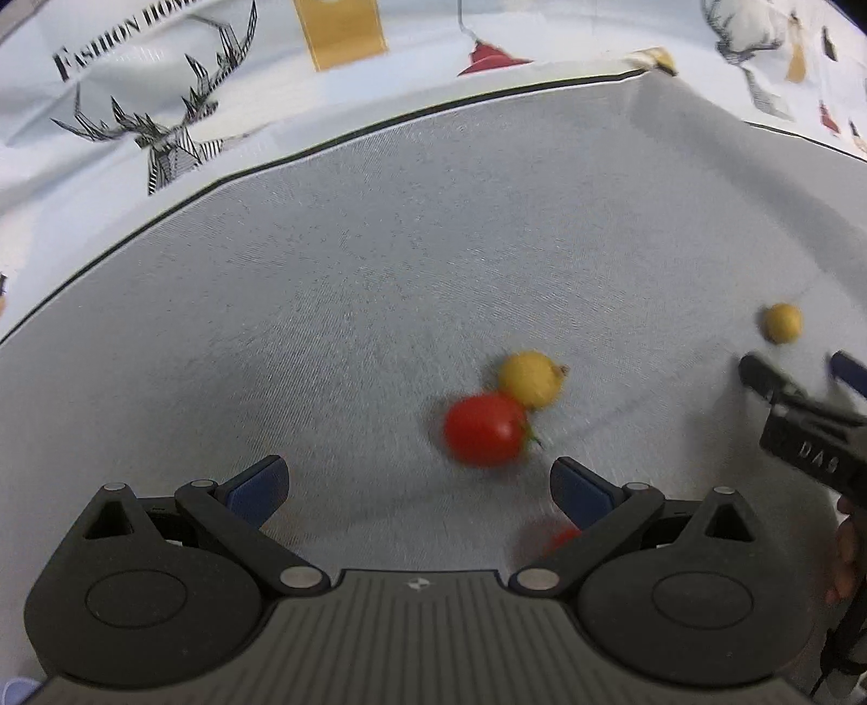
Width across the glossy red tomato at (486, 429), please.
3.2cm
Could you check which is nearer to the camera, the grey woven cloth at (308, 314) or the glossy red tomato at (486, 429)?
The glossy red tomato
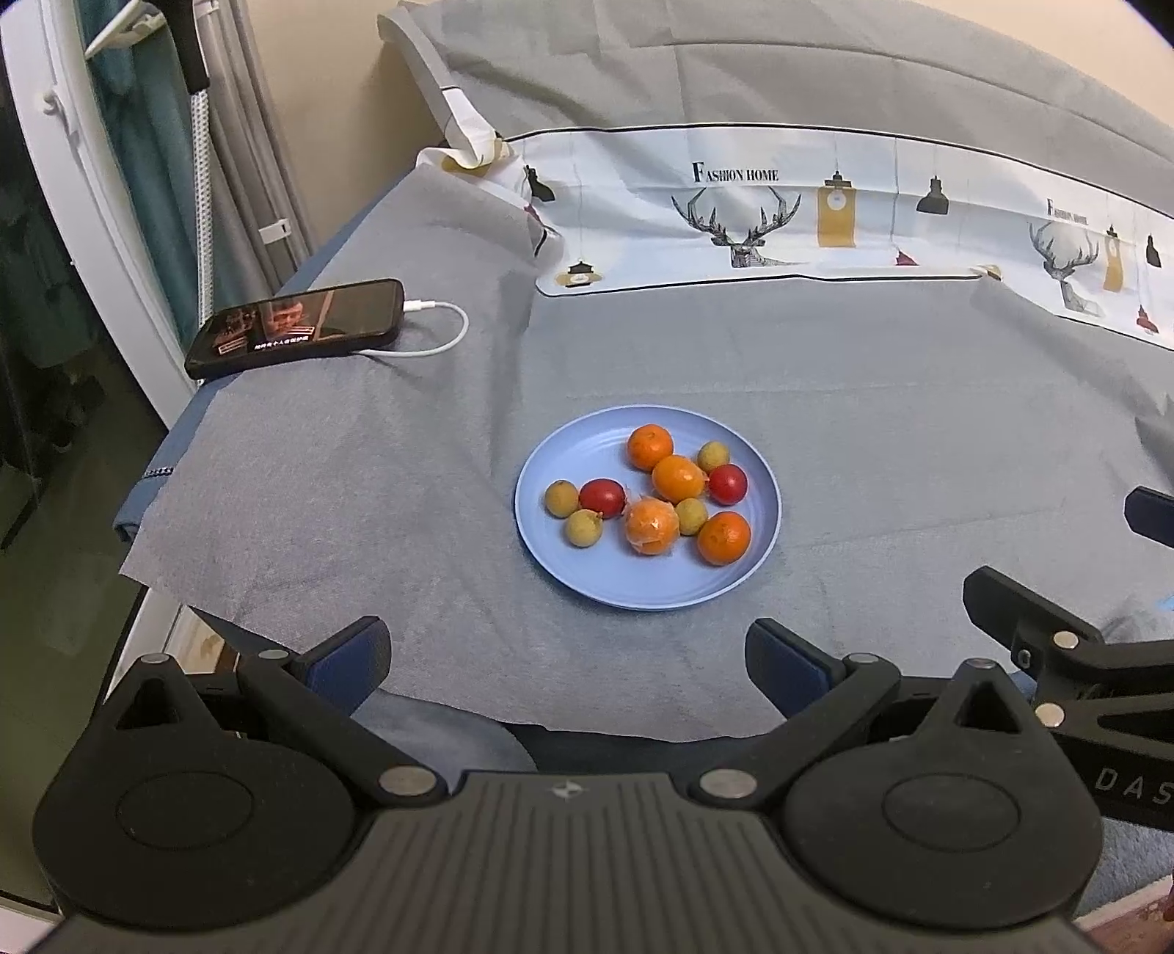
Width across the light blue plate at (588, 448), please.
19.9cm
Could you check which is nearer to the camera, the black phone at (323, 323) or the light blue plate at (588, 448)?
The black phone
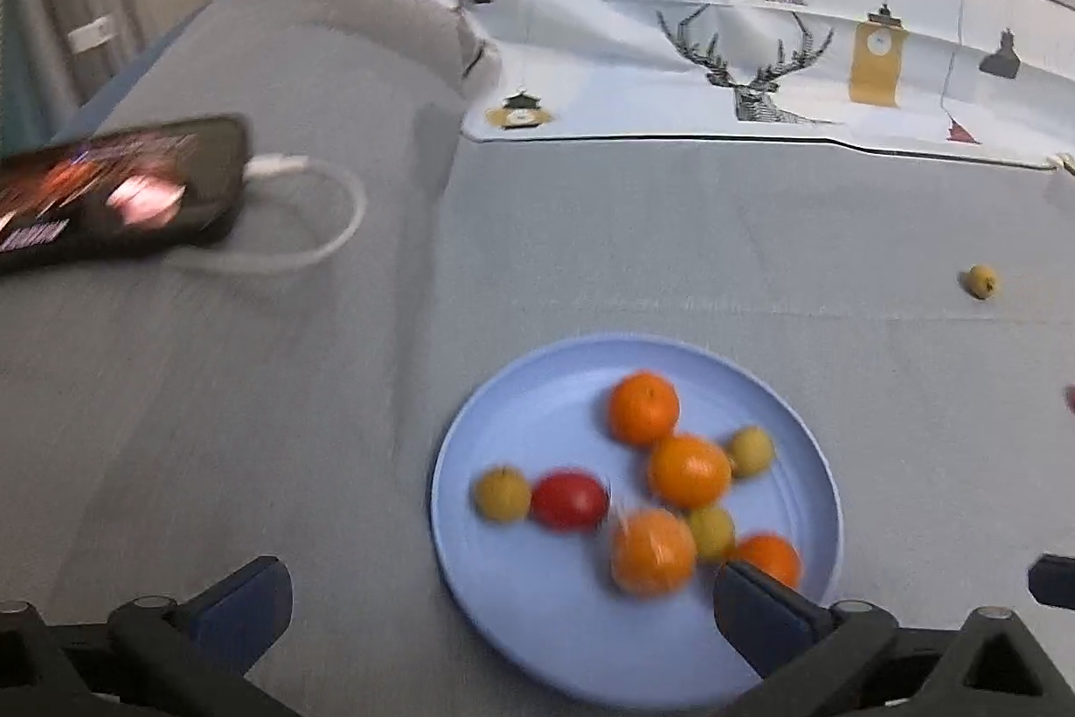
Width across the red fruit at (571, 499), please.
3.6cm
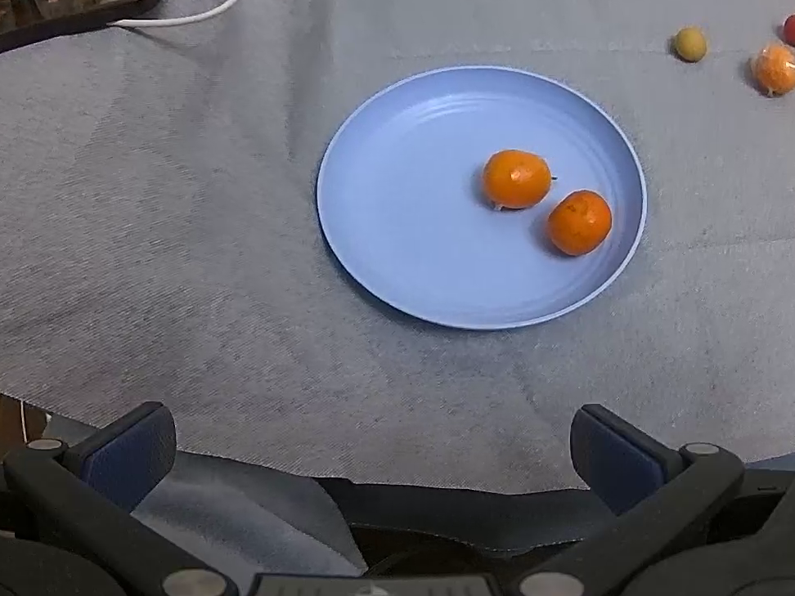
Width across the blue plate at (410, 222), please.
20.0cm
